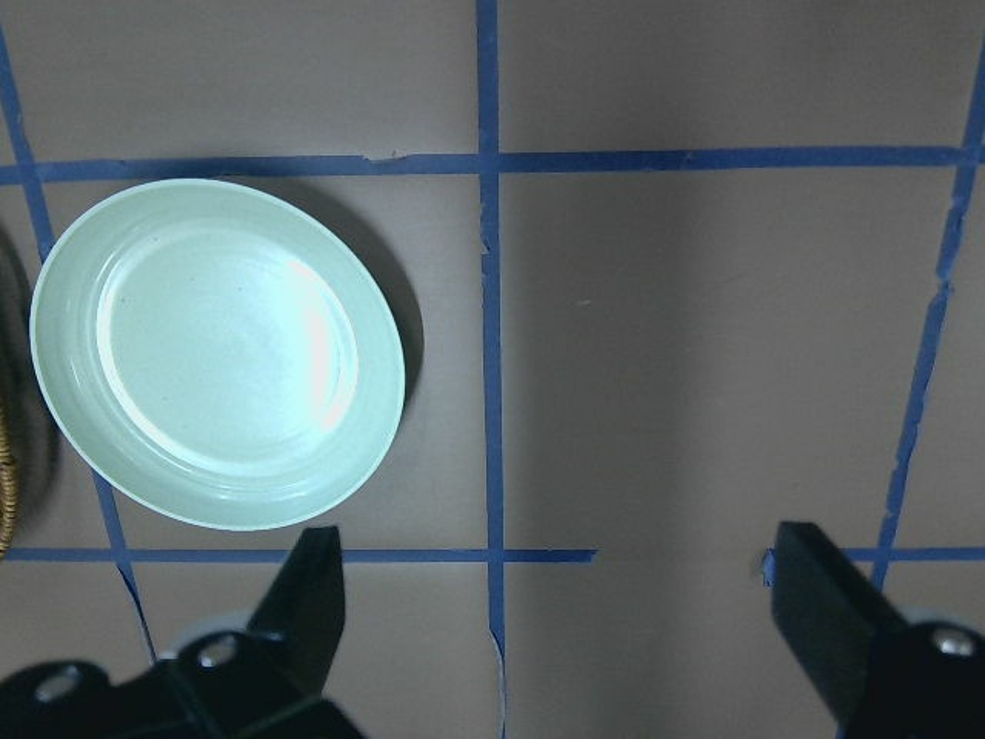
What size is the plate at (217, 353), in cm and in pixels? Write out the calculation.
True size ≈ 19.5 cm
Opposite edges: (44, 268), (389, 441)
Apparent size = √((389 − 44)² + (441 − 268)²) = 386 px
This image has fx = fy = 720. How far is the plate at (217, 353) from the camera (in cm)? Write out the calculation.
Depth = focal length × true size ÷ apparent size = 720 × 19.5 ÷ 386 = 36.4 cm
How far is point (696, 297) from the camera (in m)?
0.383
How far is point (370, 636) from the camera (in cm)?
47.2
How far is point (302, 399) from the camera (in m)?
0.403
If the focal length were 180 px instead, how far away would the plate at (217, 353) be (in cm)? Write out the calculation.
Depth = focal length × true size ÷ apparent size = 180 × 19.5 ÷ 386 = 9.1 cm
